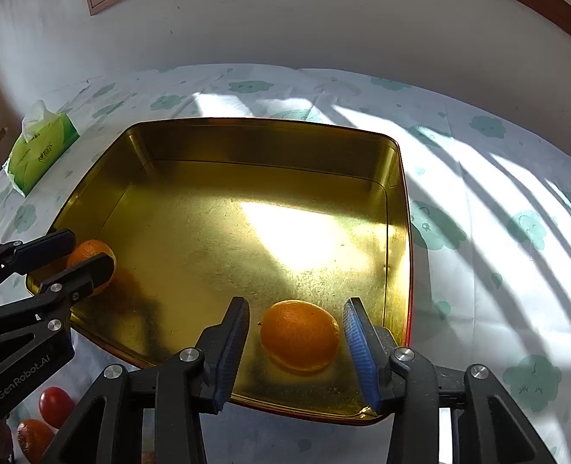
The spot at 142,191 is at a depth of 22.1 cm.
Looking through the camera, the spot at 473,67 is about 32.7 cm away.
The spot at 233,360 appears at a camera distance of 8.1 cm.
In camera coordinates, the spot at 260,82 has a depth of 34.0 cm.
When the spot at 367,334 and the spot at 305,254 are compared by distance to the camera, the closer is the spot at 367,334.
distance from the spot at 473,67 to the spot at 260,82 is roughly 39.3 cm
From the viewpoint of this photo, the spot at 465,47 is 30.6 cm away.
